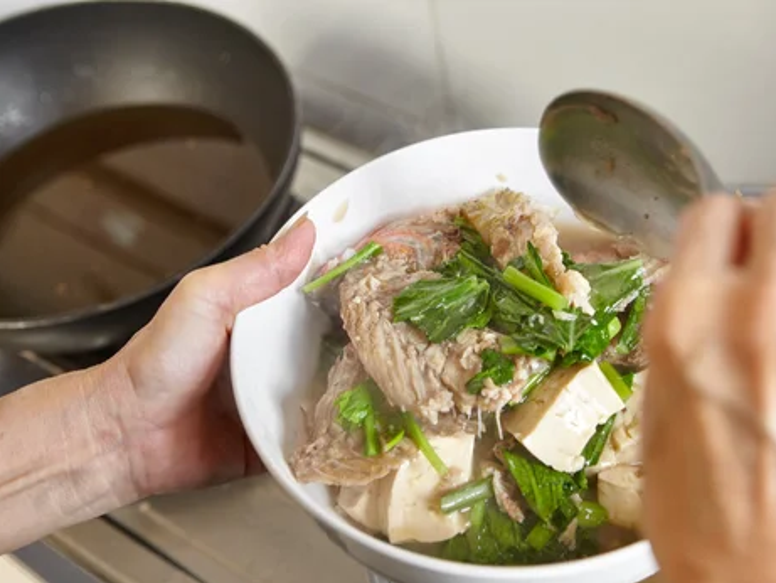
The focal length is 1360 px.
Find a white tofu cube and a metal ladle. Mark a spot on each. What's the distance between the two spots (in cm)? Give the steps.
White tofu cube: pixel (564, 415), depth ≈ 59.4 cm
Metal ladle: pixel (621, 165), depth ≈ 57.3 cm
Offset in the image plane ≈ 10.9 cm
Depth offset = 59.4 - 57.3 = 2.1 cm
Distance = √(offset in the image plane² + depth offset²) = √(10.9² + 2.1²) = 11.1 cm
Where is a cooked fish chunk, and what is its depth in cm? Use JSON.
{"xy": [416, 356], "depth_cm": 62.1}
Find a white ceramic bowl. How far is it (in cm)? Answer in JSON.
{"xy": [298, 344], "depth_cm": 66.2}
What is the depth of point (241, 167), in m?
0.849
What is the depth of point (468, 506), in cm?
61.8
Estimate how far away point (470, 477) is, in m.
0.623
